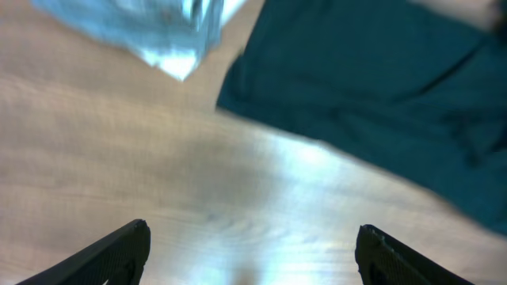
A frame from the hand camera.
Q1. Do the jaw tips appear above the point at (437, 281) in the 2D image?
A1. yes

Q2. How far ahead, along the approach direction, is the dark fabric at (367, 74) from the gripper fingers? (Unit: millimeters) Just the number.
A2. 368

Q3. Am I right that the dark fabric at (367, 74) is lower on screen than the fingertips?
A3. no

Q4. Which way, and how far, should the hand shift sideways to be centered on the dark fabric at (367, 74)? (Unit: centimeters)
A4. right 18.9

